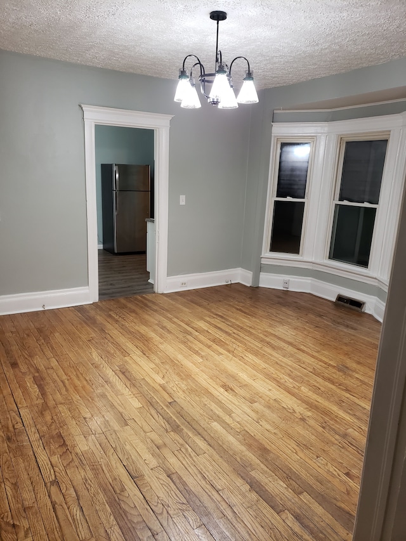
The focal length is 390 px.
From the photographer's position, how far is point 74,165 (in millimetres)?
4293

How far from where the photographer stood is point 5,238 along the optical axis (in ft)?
13.3

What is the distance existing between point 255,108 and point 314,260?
7.33 ft

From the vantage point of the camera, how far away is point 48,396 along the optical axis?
108 inches

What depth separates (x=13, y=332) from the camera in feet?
12.5

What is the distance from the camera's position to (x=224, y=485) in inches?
79.1

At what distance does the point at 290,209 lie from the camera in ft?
18.0

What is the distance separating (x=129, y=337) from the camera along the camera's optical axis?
12.4ft

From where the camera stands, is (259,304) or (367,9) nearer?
(367,9)

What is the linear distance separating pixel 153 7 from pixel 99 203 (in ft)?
18.4

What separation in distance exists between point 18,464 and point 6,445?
0.20m

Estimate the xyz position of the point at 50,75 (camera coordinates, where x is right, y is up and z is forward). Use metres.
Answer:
(-1.56, 2.00, 3.97)

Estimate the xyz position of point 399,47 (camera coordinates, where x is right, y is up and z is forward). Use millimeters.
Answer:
(1625, 1842, 3191)

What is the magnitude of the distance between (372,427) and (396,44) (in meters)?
3.38

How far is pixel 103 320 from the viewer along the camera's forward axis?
4.19 metres

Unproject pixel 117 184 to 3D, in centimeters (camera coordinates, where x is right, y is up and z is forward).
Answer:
(-161, 161, 725)

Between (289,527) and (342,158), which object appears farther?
(342,158)

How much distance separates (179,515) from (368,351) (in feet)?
8.36

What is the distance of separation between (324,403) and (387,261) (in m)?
2.35

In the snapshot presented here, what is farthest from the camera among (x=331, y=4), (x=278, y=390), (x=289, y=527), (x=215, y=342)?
(x=215, y=342)

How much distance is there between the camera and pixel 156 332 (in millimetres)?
3957

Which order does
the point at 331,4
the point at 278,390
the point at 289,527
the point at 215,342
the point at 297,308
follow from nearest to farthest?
the point at 289,527, the point at 331,4, the point at 278,390, the point at 215,342, the point at 297,308

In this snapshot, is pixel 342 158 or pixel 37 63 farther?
pixel 342 158
